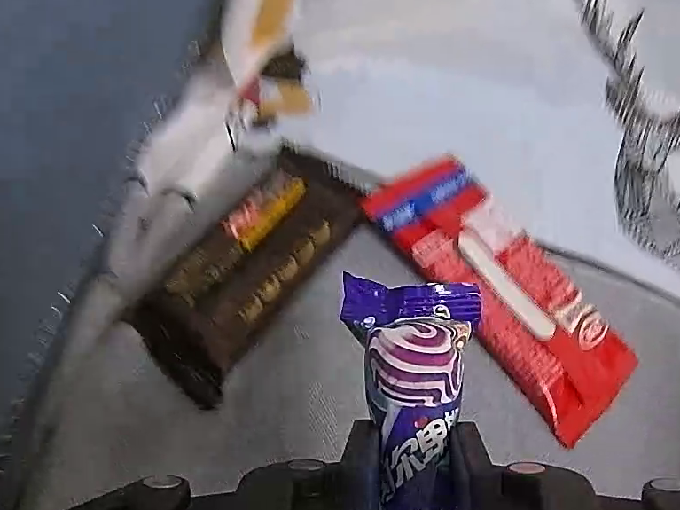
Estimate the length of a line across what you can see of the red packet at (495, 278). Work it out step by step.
True size: about 14.5 cm
Edge pixels: (407, 174), (606, 408)
Size in pixels = sqrt((606 - 407)^2 + (408 - 174)^2) = 307 px
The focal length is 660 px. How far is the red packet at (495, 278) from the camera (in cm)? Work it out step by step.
Distance from the camera = focal length * true size / size in pixels = 660 * 14.5 / 307 = 31.2 cm
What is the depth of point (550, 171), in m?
0.37
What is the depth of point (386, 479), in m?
0.13
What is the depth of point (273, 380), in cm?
25.1
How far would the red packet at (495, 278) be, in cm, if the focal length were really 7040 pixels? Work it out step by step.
Distance from the camera = focal length * true size / size in pixels = 7040 * 14.5 / 307 = 332.5 cm
